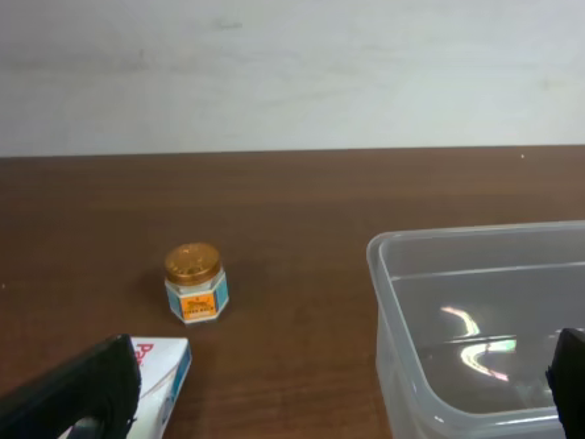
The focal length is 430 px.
required jaw opening for the small jar at (x=196, y=285) = 41 mm
the small jar at (x=196, y=285) depth (from camera) = 305 mm
